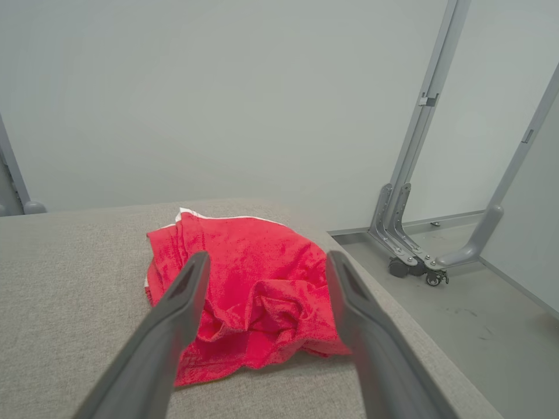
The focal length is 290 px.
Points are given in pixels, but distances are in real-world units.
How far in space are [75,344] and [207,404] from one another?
10.0cm

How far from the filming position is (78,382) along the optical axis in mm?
158

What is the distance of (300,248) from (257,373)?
110 mm

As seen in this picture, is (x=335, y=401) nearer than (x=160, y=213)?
Yes

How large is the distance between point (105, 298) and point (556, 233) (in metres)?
0.92

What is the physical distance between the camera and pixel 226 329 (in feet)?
0.52

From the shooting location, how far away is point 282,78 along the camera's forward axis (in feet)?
2.23

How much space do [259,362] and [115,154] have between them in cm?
60.5

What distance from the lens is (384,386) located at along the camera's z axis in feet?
0.20

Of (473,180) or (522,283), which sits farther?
(473,180)

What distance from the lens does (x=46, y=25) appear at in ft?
1.59

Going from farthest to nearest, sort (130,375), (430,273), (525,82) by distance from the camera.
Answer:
(525,82), (430,273), (130,375)

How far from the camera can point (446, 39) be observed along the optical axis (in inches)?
30.39

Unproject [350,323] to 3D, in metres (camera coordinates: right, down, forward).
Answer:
(0.020, 0.033, 0.081)

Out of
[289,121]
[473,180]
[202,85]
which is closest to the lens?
[202,85]

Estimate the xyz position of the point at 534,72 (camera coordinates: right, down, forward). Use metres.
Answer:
(0.787, -0.424, 0.937)

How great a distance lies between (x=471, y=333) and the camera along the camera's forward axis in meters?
0.70

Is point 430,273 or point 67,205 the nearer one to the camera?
point 67,205

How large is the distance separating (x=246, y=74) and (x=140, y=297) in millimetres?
560

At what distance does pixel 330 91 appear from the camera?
0.74 metres

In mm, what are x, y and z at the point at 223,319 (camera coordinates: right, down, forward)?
(-33, 64, 161)

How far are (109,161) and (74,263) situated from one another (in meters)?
0.44

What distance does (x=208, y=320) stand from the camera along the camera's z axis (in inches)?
6.68
